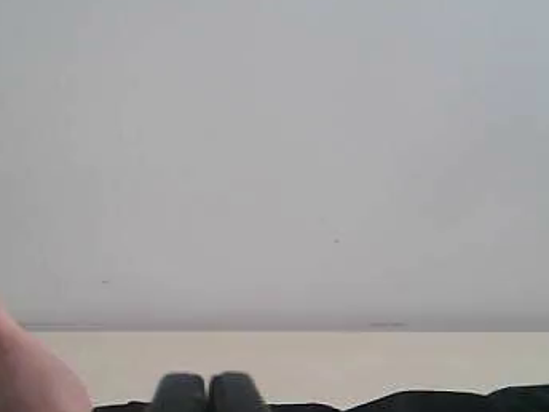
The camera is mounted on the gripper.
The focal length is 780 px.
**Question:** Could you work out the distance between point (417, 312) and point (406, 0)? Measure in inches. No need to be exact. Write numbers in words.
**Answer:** Eleven inches

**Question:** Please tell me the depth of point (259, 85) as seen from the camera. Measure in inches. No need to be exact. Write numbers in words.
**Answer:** Twenty-five inches

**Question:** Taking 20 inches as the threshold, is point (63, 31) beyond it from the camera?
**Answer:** Yep

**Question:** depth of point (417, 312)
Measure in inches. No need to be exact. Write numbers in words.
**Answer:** Twenty-eight inches

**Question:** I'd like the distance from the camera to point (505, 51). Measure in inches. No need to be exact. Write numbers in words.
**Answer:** Twenty-five inches

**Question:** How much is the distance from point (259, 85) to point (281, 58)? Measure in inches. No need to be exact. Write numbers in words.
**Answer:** One inch

